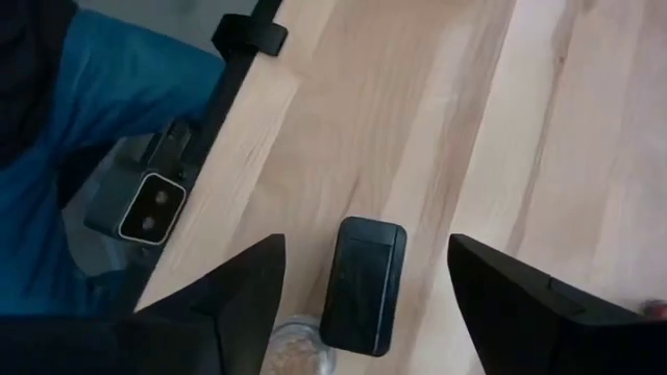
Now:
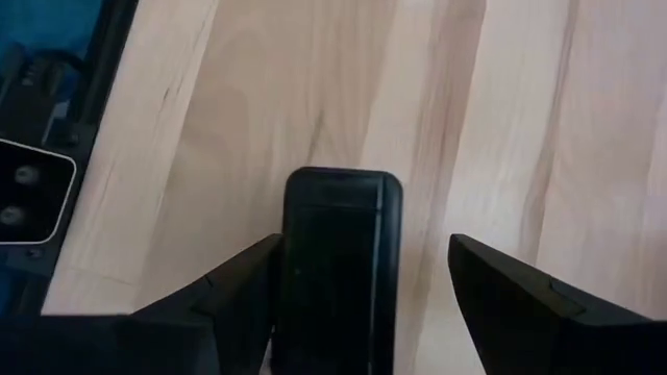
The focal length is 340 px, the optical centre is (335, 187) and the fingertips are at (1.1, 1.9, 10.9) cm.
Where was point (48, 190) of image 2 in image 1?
[168, 208]
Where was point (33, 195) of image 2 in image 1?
[161, 211]
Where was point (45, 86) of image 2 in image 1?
[179, 141]
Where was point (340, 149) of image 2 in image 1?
[368, 206]
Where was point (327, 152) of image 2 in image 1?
[359, 207]
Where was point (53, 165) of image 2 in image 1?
[174, 192]
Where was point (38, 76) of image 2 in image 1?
[176, 134]
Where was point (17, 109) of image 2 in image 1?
[163, 154]
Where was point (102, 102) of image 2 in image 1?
[205, 153]
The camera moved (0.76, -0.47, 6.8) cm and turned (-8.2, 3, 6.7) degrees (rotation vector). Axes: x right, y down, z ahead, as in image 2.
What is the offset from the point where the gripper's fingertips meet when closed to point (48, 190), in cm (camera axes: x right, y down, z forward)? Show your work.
Same point in image 1: (168, 208)
Lens distortion: small
With the camera's turn undone = (168, 208) rotated by (8.2, -3, -6.7) degrees = (147, 180)
Disparity in x = 147 − 48 = 99 px
Pixels from centre = 147 − 335 = -188 px
Depth = (focal length × move right − pixels from centre × move ahead) ÷ disparity = (340 × 0.76 − (-188) × 6.8) ÷ 99 = (258.4 − (-1278.4)) ÷ 99 = 1536.8 ÷ 99 = 15.5 cm
Right of the camera ≈ -13.3 cm
Down from the camera ≈ 0.1 cm
From the fingertips = (right, down, depth) − fingertips = (-13.3, 0.1, 15.5) − (1.1, 1.9, 10.9) = (-14.4, -1.8, 4.6) cm
If I closed now, would that point be between the fingertips? no
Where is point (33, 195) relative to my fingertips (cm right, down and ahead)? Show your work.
Same point in image 1: (161, 211)
Lens distortion: small
With the camera's turn undone = (161, 211) rotated by (8.2, -3, -6.7) degrees = (140, 184)
Disparity in x = 140 − 33 = 107 px
Pixels from centre = 140 − 335 = -195 px
Depth = (focal length × move right − pixels from centre × move ahead) ÷ disparity = (340 × 0.76 − (-195) × 6.8) ÷ 107 = (258.4 − (-1326)) ÷ 107 = 1584.4 ÷ 107 = 14.8 cm
Right of the camera ≈ -13.3 cm
Down from the camera ≈ 0.3 cm
From the fingertips = (right, down, depth) − fingertips = (-13.3, 0.3, 14.8) − (1.1, 1.9, 10.9) = (-14.4, -1.6, 3.9) cm
If I closed now, would that point be between the fingertips? no
